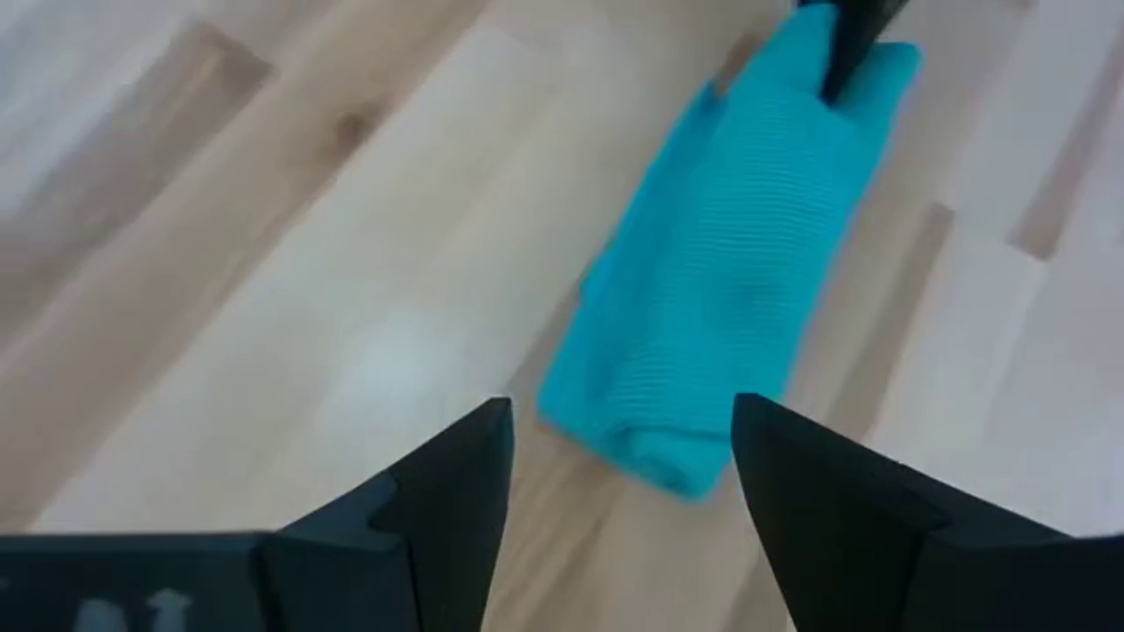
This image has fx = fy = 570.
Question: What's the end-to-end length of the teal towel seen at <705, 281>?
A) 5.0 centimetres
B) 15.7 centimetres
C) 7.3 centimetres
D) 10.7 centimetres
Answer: B

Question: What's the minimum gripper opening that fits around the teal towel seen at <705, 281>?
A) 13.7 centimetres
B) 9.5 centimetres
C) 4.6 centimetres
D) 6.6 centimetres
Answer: D

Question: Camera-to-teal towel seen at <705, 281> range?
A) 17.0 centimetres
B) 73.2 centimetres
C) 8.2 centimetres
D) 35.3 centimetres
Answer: A

